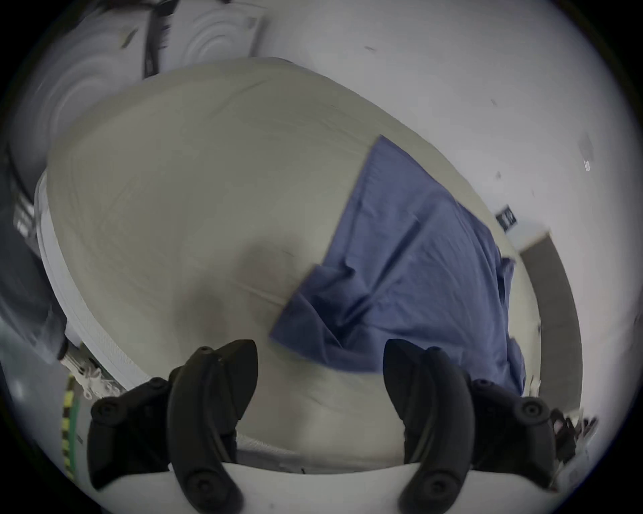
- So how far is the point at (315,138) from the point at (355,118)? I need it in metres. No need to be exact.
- 0.25 m
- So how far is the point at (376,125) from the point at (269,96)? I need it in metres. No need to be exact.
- 0.34 m
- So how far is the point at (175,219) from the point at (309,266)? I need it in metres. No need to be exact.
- 0.13 m
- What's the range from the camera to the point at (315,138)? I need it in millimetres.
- 277 mm
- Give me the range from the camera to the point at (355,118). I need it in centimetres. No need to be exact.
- 42 cm
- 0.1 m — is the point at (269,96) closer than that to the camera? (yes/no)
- No
